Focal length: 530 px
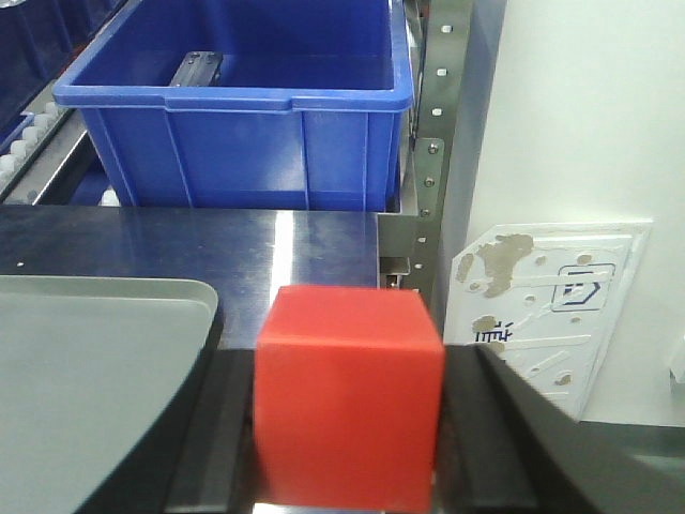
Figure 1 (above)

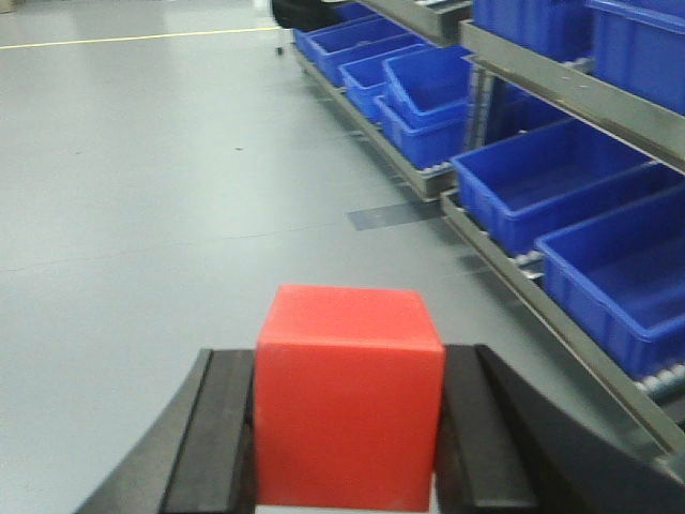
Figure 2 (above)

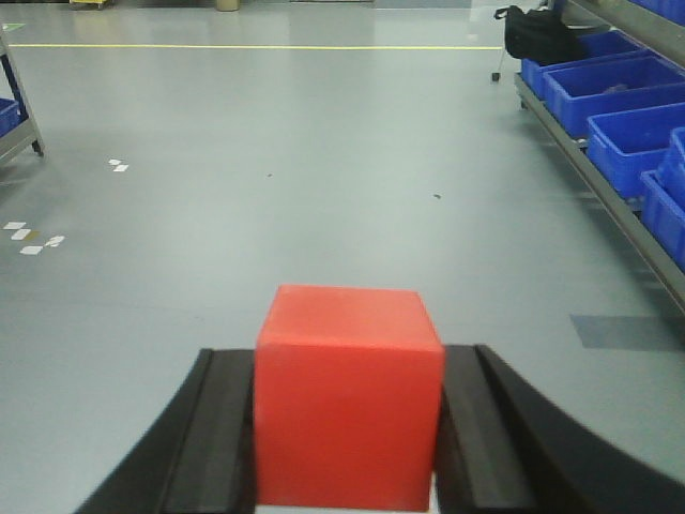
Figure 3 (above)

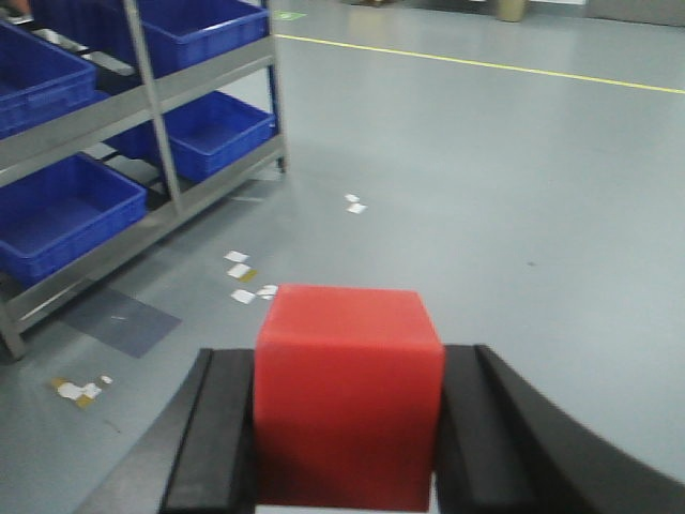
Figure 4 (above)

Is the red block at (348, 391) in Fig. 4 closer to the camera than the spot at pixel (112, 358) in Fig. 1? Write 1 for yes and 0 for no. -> 1
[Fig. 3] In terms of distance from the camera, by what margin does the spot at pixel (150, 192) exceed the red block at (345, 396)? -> about 213.2 cm
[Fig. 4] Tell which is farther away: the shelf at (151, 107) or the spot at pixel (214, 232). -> the spot at pixel (214, 232)
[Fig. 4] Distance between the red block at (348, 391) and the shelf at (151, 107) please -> about 166.8 cm
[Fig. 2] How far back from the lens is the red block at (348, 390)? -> about 9.9 cm
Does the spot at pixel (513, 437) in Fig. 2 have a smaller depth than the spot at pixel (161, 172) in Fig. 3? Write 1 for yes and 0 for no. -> 1
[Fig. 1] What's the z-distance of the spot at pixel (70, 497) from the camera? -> about 32.4 cm
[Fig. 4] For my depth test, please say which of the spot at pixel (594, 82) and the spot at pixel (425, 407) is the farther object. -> the spot at pixel (594, 82)
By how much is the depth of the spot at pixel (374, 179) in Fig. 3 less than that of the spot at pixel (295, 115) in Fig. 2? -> 56.6 cm
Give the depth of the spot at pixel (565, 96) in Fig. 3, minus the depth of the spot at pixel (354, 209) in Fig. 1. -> 140.6 cm
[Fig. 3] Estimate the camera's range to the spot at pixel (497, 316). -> about 150.8 cm
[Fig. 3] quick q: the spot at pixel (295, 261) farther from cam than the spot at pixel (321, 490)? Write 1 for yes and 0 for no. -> 1
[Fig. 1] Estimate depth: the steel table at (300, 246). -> about 53.8 cm
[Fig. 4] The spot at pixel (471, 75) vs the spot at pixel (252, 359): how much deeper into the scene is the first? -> about 309.3 cm
